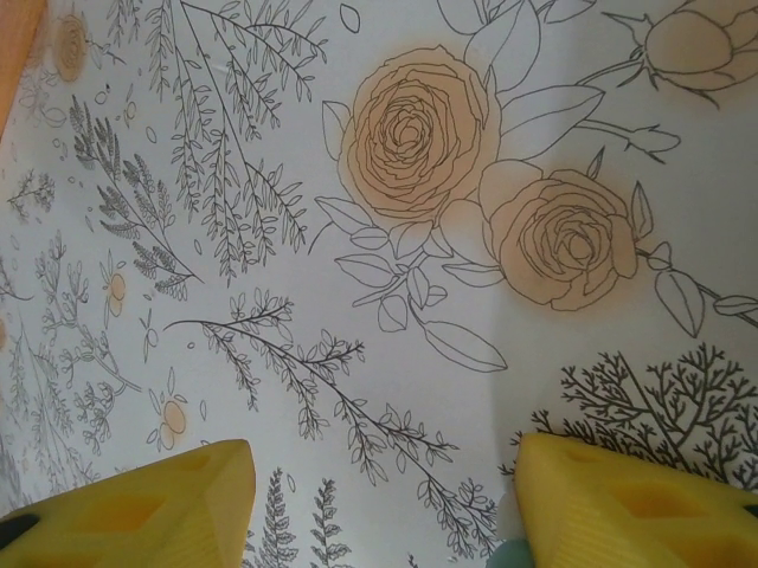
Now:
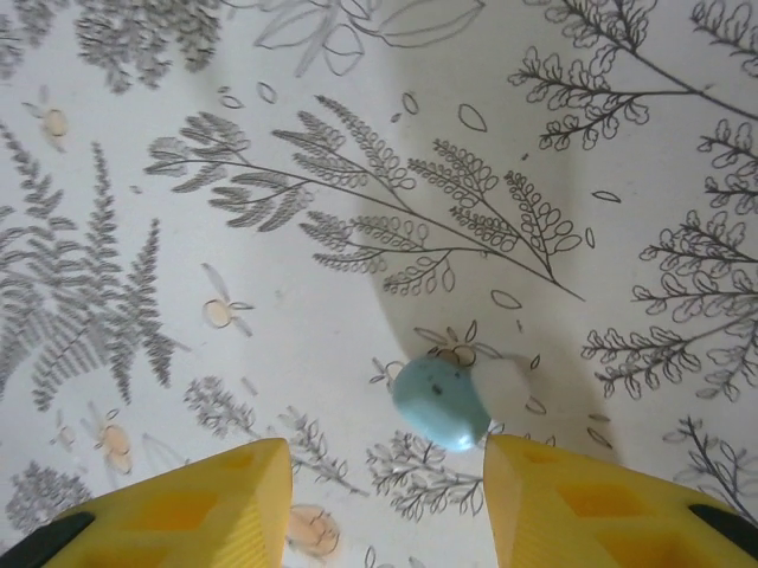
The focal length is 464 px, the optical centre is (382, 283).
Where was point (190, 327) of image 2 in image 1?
out of view
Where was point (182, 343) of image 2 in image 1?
out of view
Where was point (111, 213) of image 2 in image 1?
out of view
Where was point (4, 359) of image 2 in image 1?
out of view
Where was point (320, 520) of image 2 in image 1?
out of view
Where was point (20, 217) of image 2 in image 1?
out of view
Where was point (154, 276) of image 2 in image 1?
out of view
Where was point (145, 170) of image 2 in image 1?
out of view
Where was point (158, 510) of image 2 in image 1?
on the gripper
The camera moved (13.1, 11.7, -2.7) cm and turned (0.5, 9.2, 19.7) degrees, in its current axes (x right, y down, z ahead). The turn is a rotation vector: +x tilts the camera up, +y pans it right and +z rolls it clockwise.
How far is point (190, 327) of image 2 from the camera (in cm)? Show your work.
In image 1: out of view, so can't triangulate
Depth by eye: about 12.9 cm
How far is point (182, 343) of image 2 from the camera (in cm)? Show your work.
In image 1: out of view, so can't triangulate
Depth by eye: about 13.2 cm
